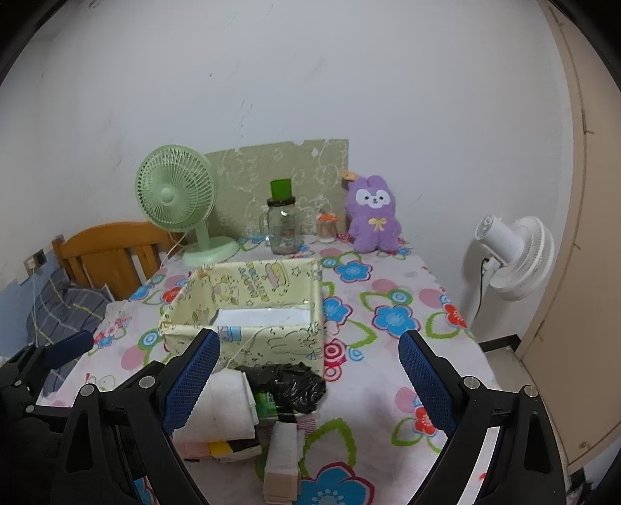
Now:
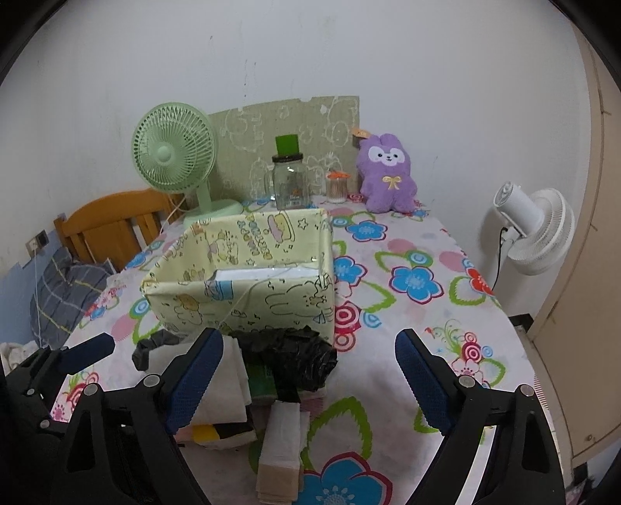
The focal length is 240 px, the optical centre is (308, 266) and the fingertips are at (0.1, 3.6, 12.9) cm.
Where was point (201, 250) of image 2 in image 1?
[205, 292]
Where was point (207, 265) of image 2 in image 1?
[210, 305]
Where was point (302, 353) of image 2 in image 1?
[297, 384]
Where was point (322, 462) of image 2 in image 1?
[316, 470]
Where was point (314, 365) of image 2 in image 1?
[308, 393]
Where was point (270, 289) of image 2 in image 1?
[271, 334]
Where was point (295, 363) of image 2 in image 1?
[292, 392]
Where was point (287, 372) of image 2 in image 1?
[285, 399]
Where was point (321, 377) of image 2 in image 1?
[314, 402]
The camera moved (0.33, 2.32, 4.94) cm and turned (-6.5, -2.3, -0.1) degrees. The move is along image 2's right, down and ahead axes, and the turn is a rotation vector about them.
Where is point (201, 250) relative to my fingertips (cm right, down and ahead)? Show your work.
Same point in image 1: (205, 292)
Lens distortion: small
Without the rotation = (205, 292) rotated by (6.5, 2.3, 0.1) degrees = (217, 264)
Disparity in x = 217 - 201 = 16 px
Pixels from centre = 217 - 308 = -91 px
Depth = (focal length × move right - pixels from centre × move ahead) / disparity = (240 × 0.33 - (-91) × 4.94) / 16 = (79.2 - (-449.54)) / 16 = 528.74 / 16 = 33.0 cm
Right of the camera ≈ -16.0 cm
Down from the camera ≈ -2.3 cm
Offset = (right, down, depth) - fingertips = (-16.0, -2.3, 33.0) - (0.1, 3.6, 12.9) = (-16.1, -5.9, 20.1) cm
Between the fingers? no
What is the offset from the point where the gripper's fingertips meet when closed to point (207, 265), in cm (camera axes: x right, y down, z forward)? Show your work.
Same point in image 1: (210, 305)
Lens distortion: small
Without the rotation = (210, 305) rotated by (6.5, 2.3, 0.1) degrees = (222, 277)
Disparity in x = 222 - 207 = 15 px
Pixels from centre = 222 - 308 = -86 px
Depth = (focal length × move right - pixels from centre × move ahead) / disparity = (240 × 0.33 - (-86) × 4.94) / 15 = (79.2 - (-424.84)) / 15 = 504.04 / 15 = 33.6 cm
Right of the camera ≈ -15.2 cm
Down from the camera ≈ -0.1 cm
Offset = (right, down, depth) - fingertips = (-15.2, -0.1, 33.6) - (0.1, 3.6, 12.9) = (-15.3, -3.7, 20.7) cm
Between the fingers? no
